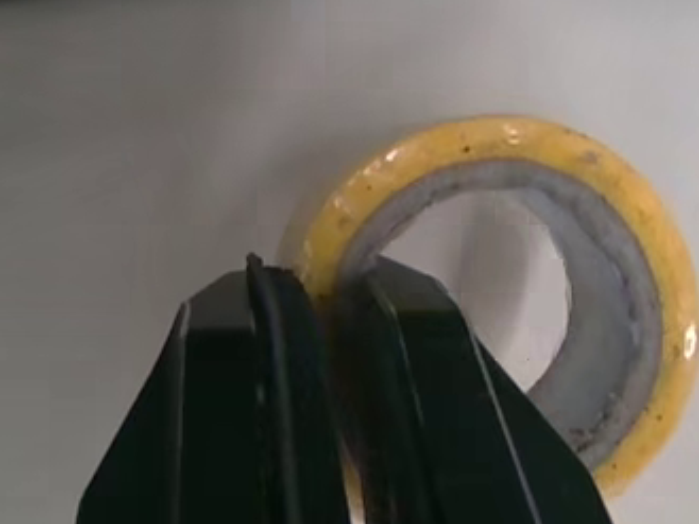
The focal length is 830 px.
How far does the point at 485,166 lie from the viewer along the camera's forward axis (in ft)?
0.321

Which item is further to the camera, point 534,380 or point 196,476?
point 534,380

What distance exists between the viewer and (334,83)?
0.399 feet

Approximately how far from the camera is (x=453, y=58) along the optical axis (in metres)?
0.124

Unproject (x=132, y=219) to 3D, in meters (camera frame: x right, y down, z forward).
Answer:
(-0.031, -0.006, 0.117)

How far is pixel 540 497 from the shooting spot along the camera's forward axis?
66mm

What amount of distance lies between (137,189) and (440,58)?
0.160 ft

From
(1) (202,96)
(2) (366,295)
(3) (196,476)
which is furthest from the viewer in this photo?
(1) (202,96)

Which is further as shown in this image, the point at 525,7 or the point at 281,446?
the point at 525,7

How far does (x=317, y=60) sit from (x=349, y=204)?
3.6cm

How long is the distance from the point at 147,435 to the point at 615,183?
0.062 m

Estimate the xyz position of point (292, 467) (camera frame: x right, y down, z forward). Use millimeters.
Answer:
(-4, 16, 64)

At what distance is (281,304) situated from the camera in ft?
0.267

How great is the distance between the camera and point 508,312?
0.416 ft

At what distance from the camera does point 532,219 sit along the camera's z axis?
0.414ft

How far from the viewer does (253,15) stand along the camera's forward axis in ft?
0.391

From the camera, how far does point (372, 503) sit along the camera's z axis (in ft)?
0.237

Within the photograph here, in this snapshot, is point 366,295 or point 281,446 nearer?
point 281,446

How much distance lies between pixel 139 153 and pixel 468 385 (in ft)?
0.214

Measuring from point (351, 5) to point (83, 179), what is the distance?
0.047 meters

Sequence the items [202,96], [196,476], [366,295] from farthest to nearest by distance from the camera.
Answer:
[202,96], [366,295], [196,476]

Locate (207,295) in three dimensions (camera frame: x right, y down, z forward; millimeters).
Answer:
(-14, 3, 83)
